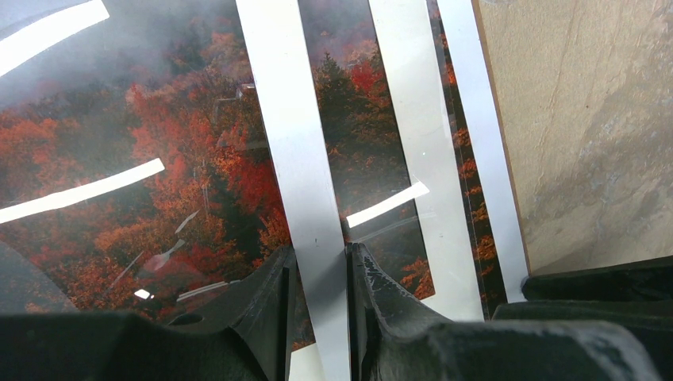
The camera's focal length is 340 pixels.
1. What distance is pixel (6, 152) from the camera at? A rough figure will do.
about 12 cm
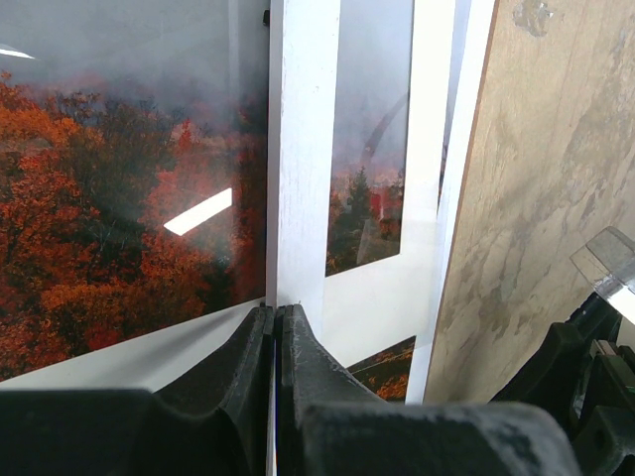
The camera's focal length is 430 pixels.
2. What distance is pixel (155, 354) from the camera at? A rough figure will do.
about 14 cm
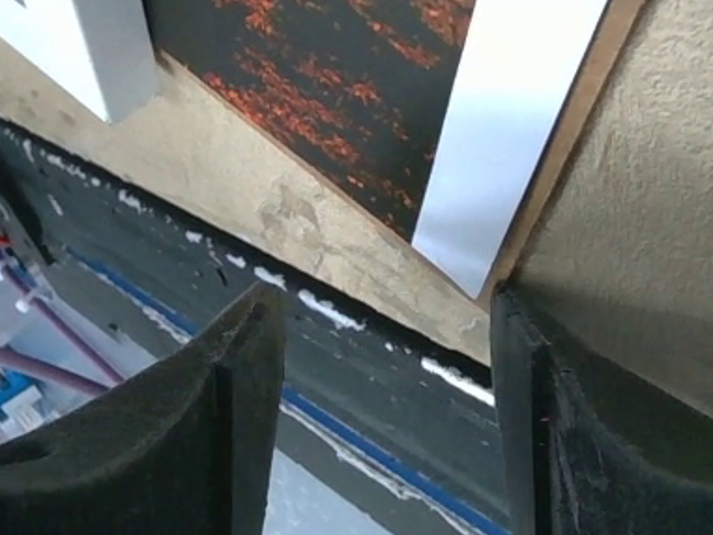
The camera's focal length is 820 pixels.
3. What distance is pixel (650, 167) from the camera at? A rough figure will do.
about 11 cm
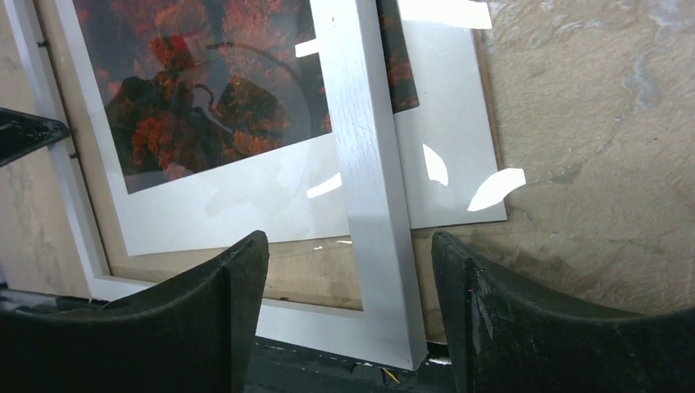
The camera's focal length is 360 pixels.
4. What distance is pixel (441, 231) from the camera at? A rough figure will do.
about 15 cm
